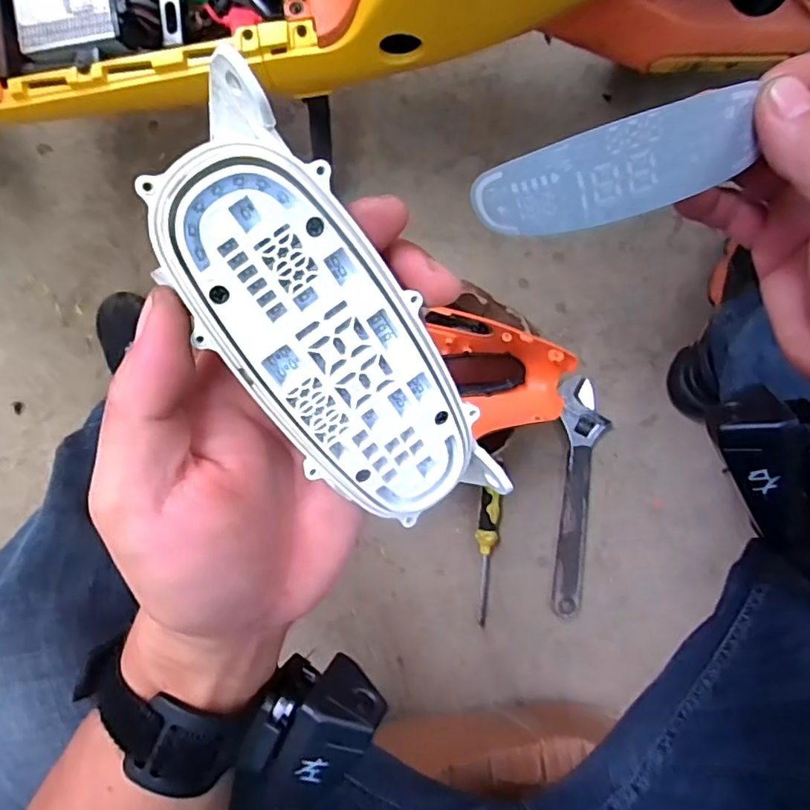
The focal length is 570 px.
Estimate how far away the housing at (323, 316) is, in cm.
16.9
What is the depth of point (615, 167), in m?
0.226
